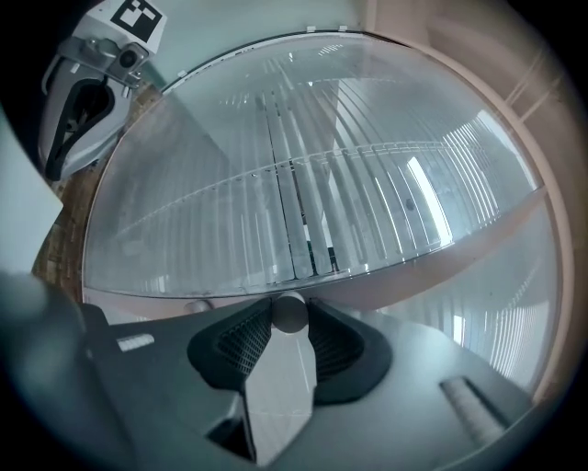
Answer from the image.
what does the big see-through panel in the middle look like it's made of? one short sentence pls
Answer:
It looks like clear plastic or glass.
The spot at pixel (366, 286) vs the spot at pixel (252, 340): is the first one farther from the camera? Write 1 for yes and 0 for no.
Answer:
1
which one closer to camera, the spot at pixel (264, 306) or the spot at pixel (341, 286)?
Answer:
spot at pixel (264, 306)
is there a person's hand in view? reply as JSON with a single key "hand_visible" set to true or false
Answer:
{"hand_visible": false}
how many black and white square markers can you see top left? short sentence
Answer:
There is one black and white square marker.
